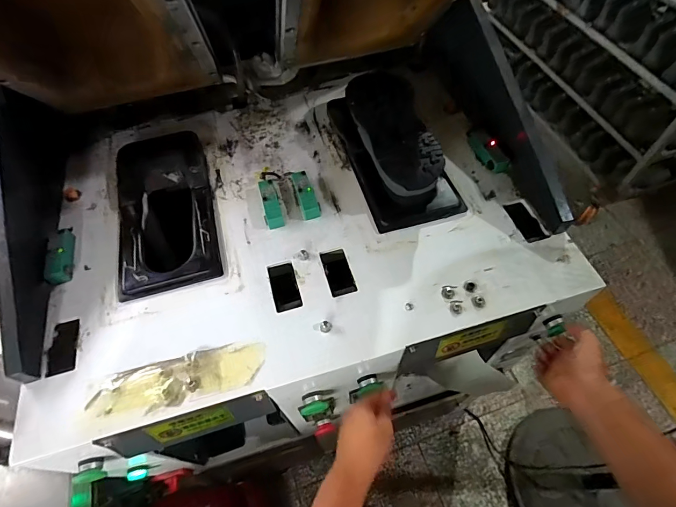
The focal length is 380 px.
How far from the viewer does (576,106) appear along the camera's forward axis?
5.962 feet

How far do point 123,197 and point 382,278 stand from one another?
0.448 meters

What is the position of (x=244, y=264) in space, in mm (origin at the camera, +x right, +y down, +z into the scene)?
(-142, 17, 575)

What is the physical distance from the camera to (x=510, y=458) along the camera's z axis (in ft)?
3.921

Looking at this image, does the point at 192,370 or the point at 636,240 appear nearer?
the point at 192,370

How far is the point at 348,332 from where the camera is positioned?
51.1 centimetres

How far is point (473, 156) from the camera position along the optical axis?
0.682m

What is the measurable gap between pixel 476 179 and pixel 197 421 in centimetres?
56.6

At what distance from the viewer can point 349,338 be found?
50.7cm

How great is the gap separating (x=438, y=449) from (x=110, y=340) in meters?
1.103

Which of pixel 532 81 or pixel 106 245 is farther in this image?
pixel 532 81

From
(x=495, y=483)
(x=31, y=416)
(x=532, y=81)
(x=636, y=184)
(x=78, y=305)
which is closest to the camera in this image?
(x=31, y=416)

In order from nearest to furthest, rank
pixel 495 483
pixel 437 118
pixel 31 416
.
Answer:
pixel 31 416 < pixel 437 118 < pixel 495 483

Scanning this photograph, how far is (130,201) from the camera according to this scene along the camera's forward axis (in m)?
0.638

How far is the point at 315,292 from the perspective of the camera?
54.5 cm

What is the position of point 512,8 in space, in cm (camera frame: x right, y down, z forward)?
(96.3, -134.7, 209.6)

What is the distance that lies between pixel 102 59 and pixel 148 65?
6.8 cm

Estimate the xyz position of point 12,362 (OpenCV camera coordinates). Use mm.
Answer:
(-404, 136, 473)

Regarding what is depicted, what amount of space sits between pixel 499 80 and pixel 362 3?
270 millimetres

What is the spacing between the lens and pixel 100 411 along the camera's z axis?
0.466 m

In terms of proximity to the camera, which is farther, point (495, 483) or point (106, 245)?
point (495, 483)

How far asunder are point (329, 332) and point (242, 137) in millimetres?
433

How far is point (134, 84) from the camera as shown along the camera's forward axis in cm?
66.0
